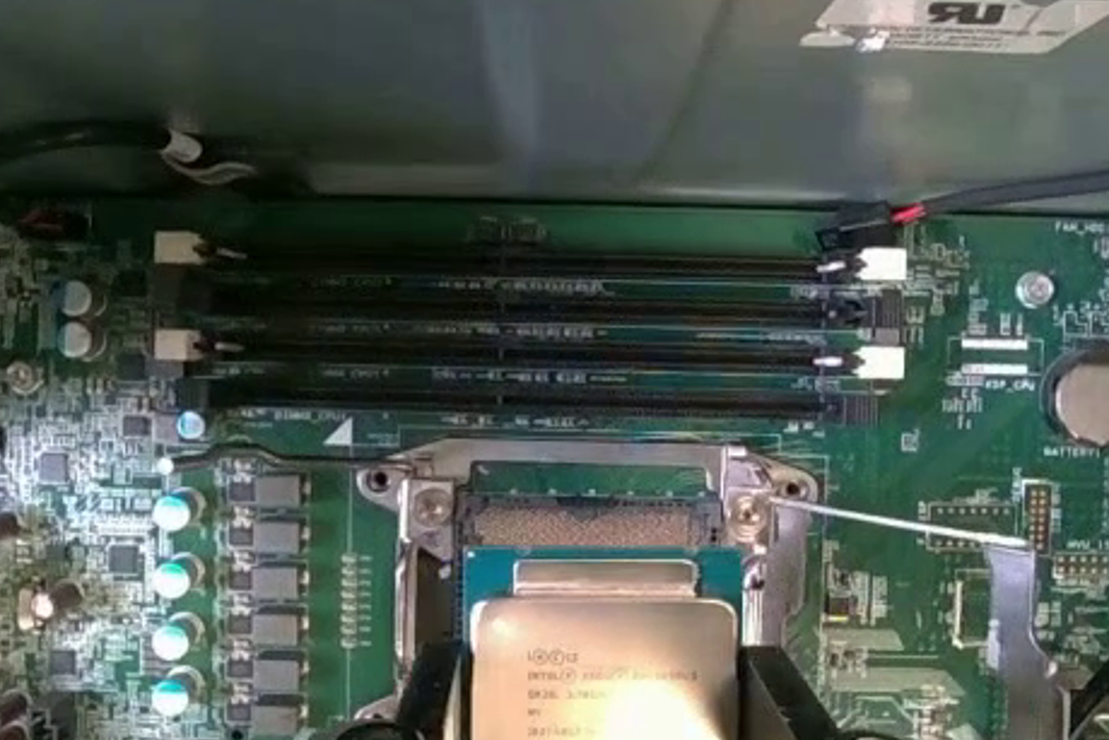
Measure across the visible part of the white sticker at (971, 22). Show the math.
True size ≈ 3.1 cm
Edge pixels: (818, 20), (1093, 25)
Apparent size = √((1093 - 818)² + (25 - 20)²) = 275 px
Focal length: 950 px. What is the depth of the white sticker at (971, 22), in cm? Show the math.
Depth = focal length × true size / apparent size = 950 × 3.1 / 275 = 10.7 cm
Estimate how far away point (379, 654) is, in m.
0.221
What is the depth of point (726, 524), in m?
0.213
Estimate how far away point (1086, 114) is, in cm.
14.2
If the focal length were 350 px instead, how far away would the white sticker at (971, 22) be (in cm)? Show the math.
Depth = focal length × true size / apparent size = 350 × 3.1 / 275 = 3.9 cm
